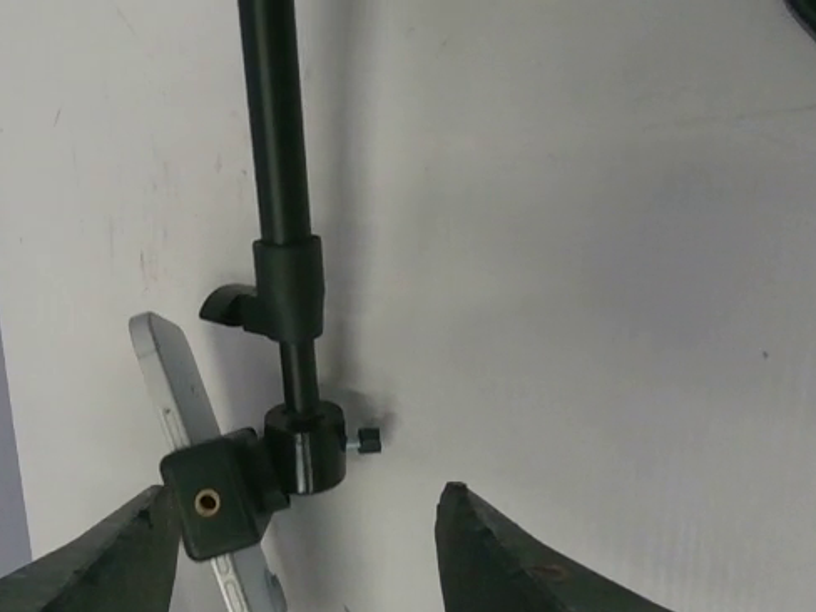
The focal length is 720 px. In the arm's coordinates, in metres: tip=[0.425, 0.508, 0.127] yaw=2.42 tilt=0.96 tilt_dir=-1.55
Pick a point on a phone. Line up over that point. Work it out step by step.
Phone: at (251, 586)
Going straight down, the gripper lands at: (524, 407)
Gap right in the picture ≈ -0.063 m
Gap up in the picture ≈ -0.060 m
Picture right, in the arm's axes = (cos(yaw), sin(yaw)) = (cos(2.42), sin(2.42)) = (-0.751, 0.661)
Picture up, in the arm's axes = (-sin(yaw), cos(yaw)) = (-0.661, -0.751)
Move = gap right × picture right + gap up × picture up = -0.063 × (-0.751, 0.661) + (-0.060) × (-0.661, -0.751) = (0.087, 0.003) m
Target = tip + move = (0.425, 0.508) + (0.087, 0.003) = (0.512, 0.511) m
Distance to move = √(0.087² + 0.003²) = 0.087 m
Lined up before the move (within 0.02 m)? 0.087 ≥ 0.02, so no
